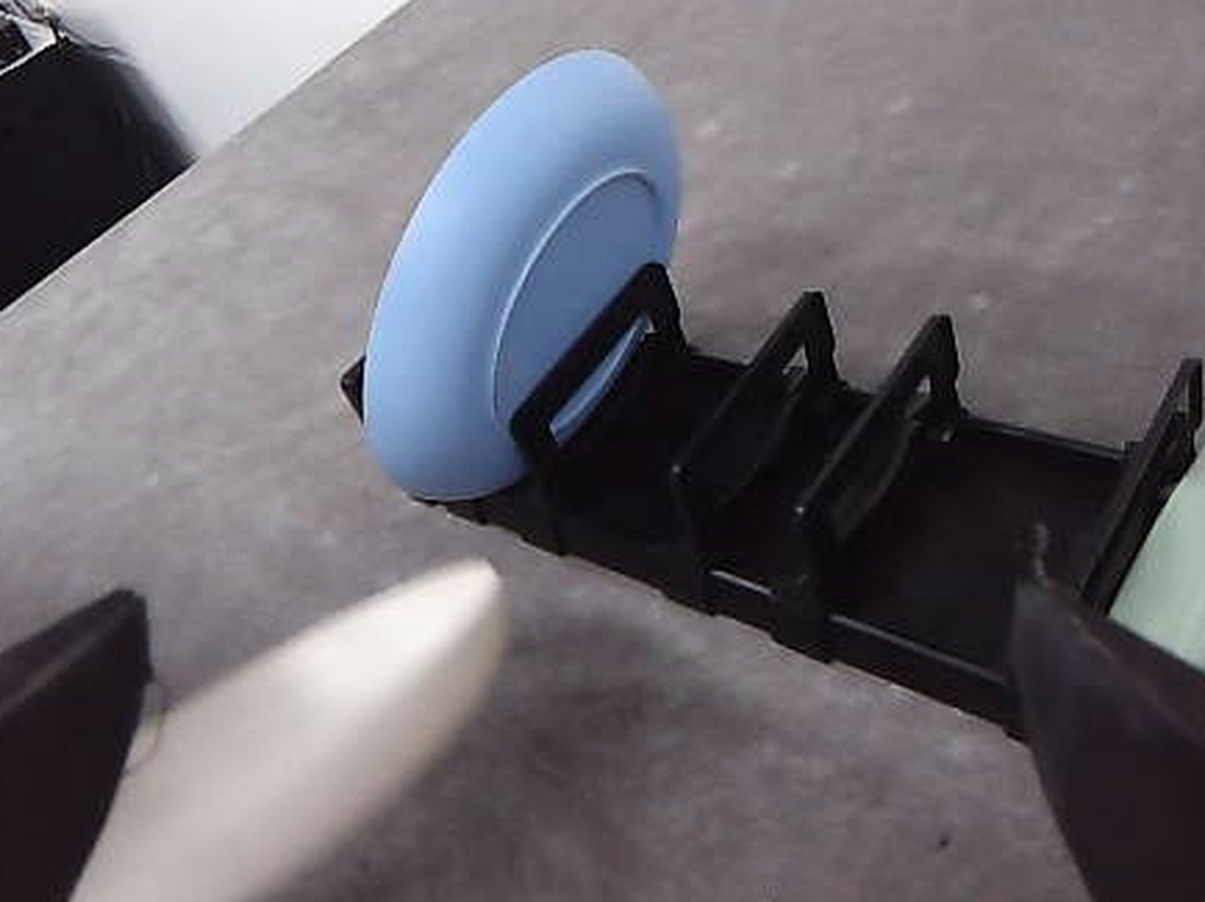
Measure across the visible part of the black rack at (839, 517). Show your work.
Actual span ≈ 22.4 cm
Edges: (571, 348), (1134, 556)
Span in pixels = sqrt((1134 - 571)^2 + (556 - 348)^2) = 600 px
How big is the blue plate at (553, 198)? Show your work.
Actual span ≈ 18.2 cm
Edges: (384, 464), (644, 80)
Span in pixels = sqrt((644 - 384)^2 + (464 - 80)^2) = 464 px
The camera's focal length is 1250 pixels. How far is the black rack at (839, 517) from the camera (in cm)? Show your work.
Distance = focal length * actual span / span in pixels = 1250 * 22.4 / 600 = 46.7 cm
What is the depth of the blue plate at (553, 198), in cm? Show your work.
Distance = focal length * actual span / span in pixels = 1250 * 18.2 / 464 = 49.0 cm
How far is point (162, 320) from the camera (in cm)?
82.1
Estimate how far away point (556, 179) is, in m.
0.455
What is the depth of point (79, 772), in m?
0.105
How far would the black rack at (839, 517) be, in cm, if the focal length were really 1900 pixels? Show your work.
Distance = focal length * actual span / span in pixels = 1900 * 22.4 / 600 = 70.9 cm
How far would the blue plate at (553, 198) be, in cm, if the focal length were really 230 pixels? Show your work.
Distance = focal length * actual span / span in pixels = 230 * 18.2 / 464 = 9.0 cm
